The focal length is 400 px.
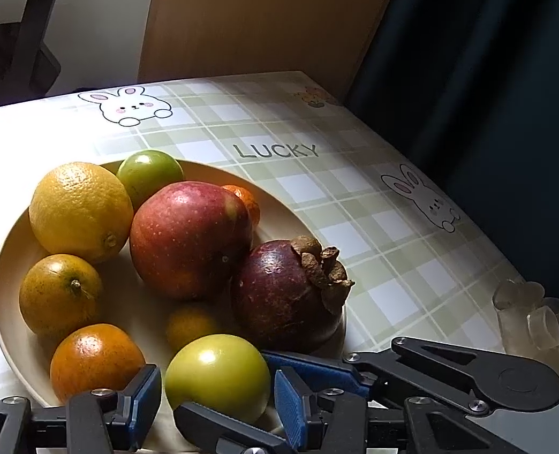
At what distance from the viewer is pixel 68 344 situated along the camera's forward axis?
0.144 meters

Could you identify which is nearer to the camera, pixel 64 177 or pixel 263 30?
pixel 64 177

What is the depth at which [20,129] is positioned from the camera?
0.286 metres

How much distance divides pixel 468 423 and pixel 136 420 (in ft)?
0.285

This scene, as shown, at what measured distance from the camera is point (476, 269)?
35.9 cm

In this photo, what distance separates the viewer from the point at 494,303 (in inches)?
12.94

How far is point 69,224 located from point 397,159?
0.380 metres

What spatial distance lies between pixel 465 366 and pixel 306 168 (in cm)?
25.1

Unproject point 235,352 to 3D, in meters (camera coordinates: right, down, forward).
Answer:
(-0.016, 0.046, 0.141)

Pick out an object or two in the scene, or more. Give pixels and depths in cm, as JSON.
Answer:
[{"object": "checked worktop", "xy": [357, 196], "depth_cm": 36.5}, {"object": "tan plate", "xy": [7, 261], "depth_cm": 17.2}]

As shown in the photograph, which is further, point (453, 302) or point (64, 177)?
point (453, 302)

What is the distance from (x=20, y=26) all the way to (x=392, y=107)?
78.4cm

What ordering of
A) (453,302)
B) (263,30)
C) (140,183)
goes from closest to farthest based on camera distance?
(140,183)
(453,302)
(263,30)

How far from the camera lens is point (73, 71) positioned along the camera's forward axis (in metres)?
1.110

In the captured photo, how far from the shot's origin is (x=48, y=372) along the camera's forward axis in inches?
6.13

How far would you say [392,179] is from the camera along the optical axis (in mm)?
415

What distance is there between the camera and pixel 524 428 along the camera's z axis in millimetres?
109

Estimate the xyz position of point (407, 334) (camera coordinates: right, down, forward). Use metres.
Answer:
(0.092, 0.073, 0.266)
